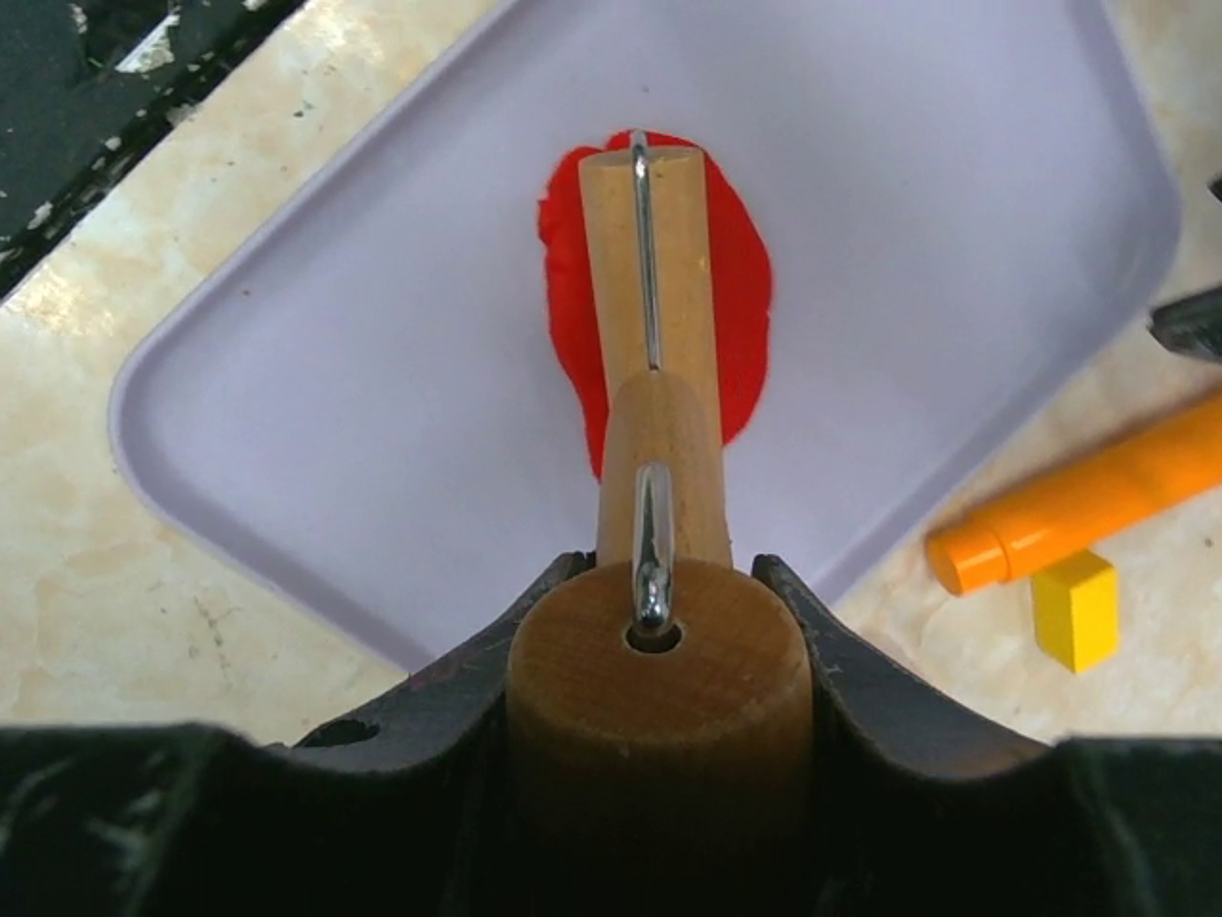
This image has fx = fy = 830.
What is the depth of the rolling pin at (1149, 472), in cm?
33.2
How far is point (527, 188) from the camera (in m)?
0.23
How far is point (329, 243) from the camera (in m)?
0.21
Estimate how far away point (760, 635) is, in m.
0.09
